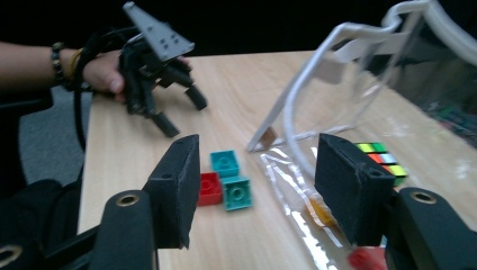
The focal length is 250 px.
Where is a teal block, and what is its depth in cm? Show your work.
Pixel: (235, 183)
Edges: (234, 177), (238, 208)
Size in the image = √((238 - 234)² + (208 - 177)²) = 31 px
Actual size ≈ 3.6 cm
Depth = focal length · actual size / size in the image = 250 · 3.6 / 31 = 29.0 cm
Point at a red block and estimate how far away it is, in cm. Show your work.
Pixel: (210, 188)
Edges: (210, 172), (210, 204)
Size in the image = 204 - 172 = 32 px
Actual size ≈ 3.6 cm
Depth = focal length · actual size / size in the image = 250 · 3.6 / 32 = 28.1 cm
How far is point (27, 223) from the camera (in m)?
0.298
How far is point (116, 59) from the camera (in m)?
0.343
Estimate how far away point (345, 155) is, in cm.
8.1
